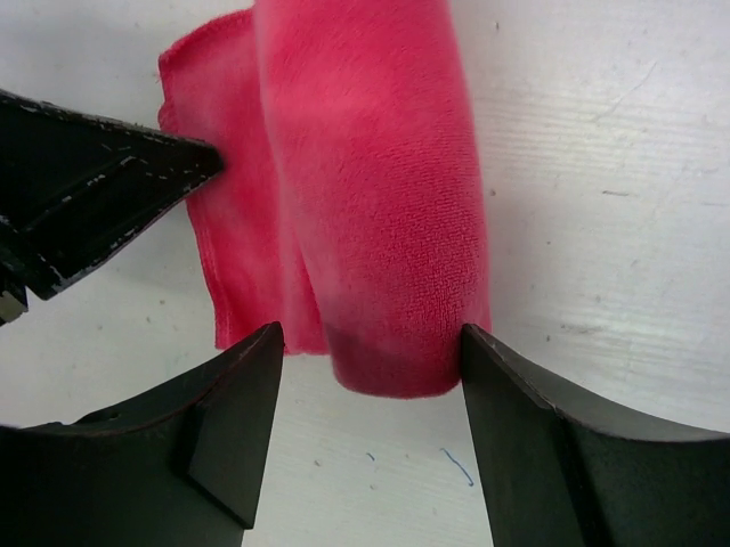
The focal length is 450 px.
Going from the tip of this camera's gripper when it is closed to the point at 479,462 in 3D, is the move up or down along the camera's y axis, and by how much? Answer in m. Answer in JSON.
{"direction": "down", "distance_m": 0.031}

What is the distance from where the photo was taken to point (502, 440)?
3.86 inches

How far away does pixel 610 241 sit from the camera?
0.602ft

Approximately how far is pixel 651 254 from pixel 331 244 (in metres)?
0.131

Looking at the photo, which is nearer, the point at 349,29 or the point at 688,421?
the point at 349,29

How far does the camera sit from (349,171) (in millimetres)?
144

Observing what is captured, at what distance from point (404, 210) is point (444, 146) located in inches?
0.95

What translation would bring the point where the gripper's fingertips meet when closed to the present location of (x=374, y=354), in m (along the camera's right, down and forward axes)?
(0.002, 0.007, 0.004)

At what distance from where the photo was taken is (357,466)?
9.30 inches

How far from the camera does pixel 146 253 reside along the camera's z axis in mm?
245

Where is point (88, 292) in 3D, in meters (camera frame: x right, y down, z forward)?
(-0.168, 0.007, 0.261)

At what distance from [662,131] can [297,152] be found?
0.458ft

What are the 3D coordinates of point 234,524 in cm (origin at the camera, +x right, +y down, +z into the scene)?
(-3.0, 5.3, 9.7)

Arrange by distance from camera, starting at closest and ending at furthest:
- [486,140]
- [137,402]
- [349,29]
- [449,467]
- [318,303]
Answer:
[137,402], [349,29], [318,303], [486,140], [449,467]

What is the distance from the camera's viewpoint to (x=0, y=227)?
13.9cm

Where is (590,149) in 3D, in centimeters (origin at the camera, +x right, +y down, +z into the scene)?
(8.7, -5.3, 17.9)

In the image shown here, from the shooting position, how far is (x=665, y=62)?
16.7 centimetres

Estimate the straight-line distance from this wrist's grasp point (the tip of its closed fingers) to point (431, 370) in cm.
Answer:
2.4

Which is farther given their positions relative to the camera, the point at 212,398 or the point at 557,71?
the point at 557,71

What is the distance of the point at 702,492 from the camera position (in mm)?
44

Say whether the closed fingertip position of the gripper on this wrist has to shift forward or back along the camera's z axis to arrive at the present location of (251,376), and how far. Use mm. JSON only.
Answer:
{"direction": "back", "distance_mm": 40}

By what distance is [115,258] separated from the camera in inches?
9.88

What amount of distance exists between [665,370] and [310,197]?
16.3cm

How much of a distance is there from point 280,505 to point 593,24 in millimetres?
279

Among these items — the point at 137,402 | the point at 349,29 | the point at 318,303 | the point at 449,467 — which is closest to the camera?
the point at 137,402

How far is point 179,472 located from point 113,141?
0.462ft

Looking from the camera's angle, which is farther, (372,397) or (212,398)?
(372,397)
